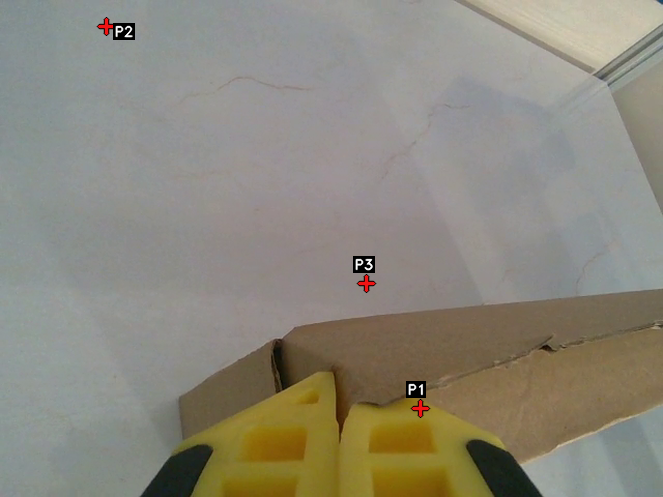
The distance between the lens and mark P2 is 31.1 centimeters.
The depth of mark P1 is 7.5 centimeters.
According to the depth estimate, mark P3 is 33.2 centimeters from the camera.
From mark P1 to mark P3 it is 25.8 centimeters.
